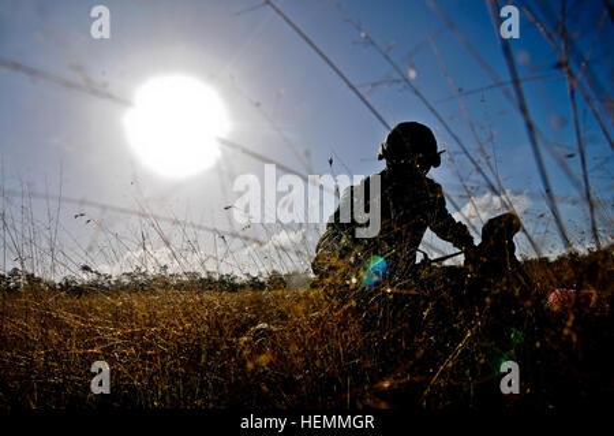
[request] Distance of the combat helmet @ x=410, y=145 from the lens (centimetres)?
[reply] It's roughly 150.0cm from the lens.
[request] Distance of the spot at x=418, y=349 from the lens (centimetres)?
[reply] It's roughly 94.5cm from the lens.
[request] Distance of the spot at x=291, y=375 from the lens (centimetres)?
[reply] It's roughly 94.9cm from the lens.
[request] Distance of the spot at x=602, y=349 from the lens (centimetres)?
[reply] It's roughly 71.8cm from the lens.
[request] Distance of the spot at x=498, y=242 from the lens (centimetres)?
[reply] It's roughly 96.8cm from the lens.
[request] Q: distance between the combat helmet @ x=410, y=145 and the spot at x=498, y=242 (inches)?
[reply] They're about 26.0in apart.
